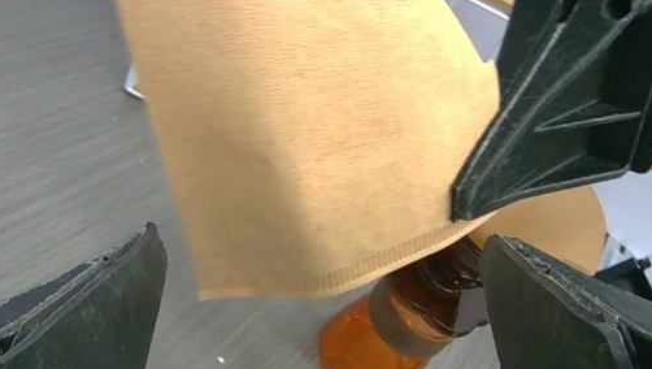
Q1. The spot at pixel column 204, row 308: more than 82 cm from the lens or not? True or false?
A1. False

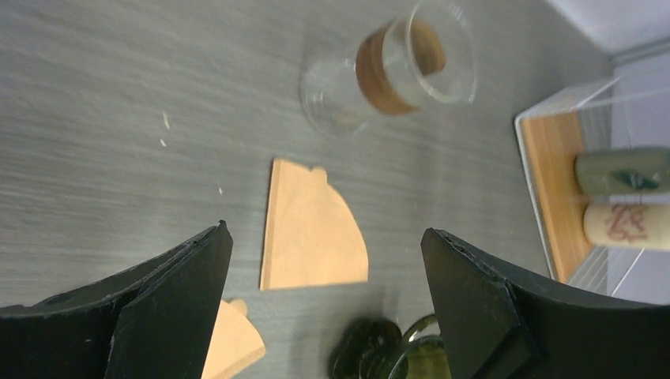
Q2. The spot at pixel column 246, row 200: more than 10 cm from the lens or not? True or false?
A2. True

